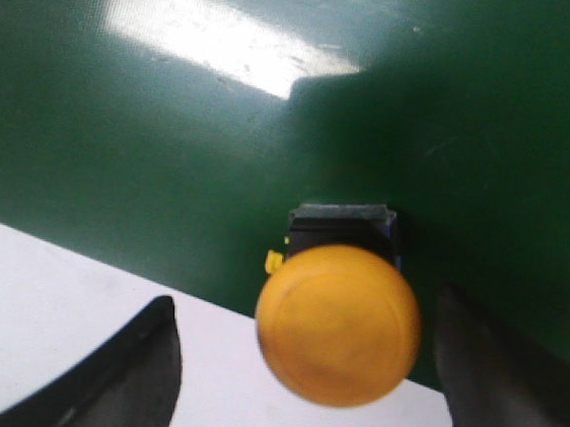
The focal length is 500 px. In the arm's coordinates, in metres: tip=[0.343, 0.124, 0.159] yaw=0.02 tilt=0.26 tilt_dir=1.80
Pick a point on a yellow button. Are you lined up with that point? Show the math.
Yellow button: pixel (339, 322)
Going straight down, the gripper lands at: (314, 329)
Offset right in the picture ~ 0.006 m
Offset up in the picture ~ 0.007 m
Picture right, in the arm's axes = (cos(yaw), sin(yaw)) = (cos(0.02), sin(0.02)) = (1.000, 0.020)
Picture up, in the arm's axes = (-sin(yaw), cos(yaw)) = (-0.020, 1.000)
Move = offset right * picture right + offset up * picture up = 0.006 * (1.000, 0.020) + 0.007 * (-0.020, 1.000) = (0.006, 0.007) m
New position = tip + move = (0.343, 0.124) + (0.006, 0.007) = (0.349, 0.131) m
Length of the move = sqrt(0.006**2 + 0.007**2) = 0.009 m
Lined up (within 0.02 m)? 0.009 < 0.02, so yes
